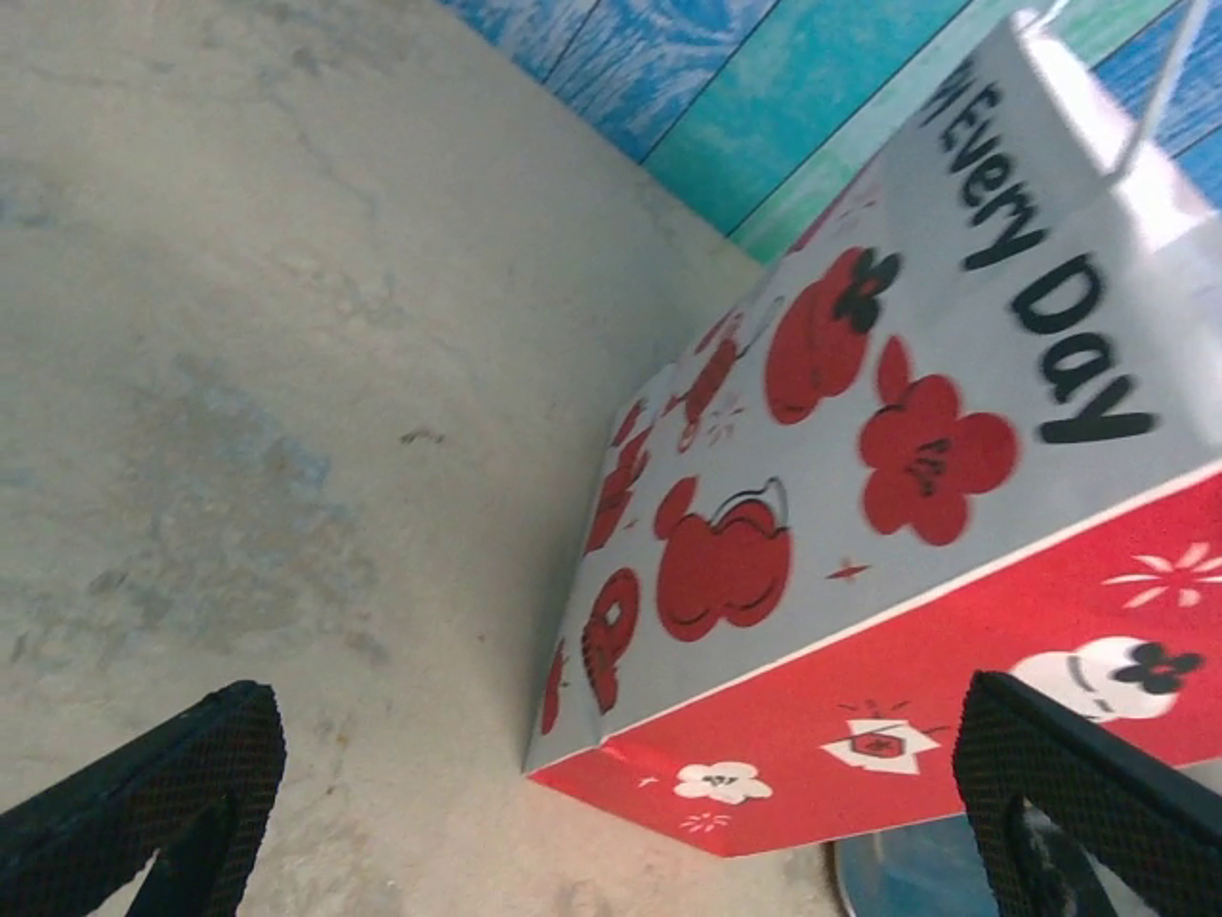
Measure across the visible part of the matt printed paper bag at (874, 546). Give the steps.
Physical span ≈ 23.6 cm
Edge pixels: (874, 157), (874, 828)
Span in pixels = 828 − 157 = 671 px
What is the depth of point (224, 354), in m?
0.30
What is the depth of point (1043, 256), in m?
0.16
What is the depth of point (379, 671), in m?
0.28
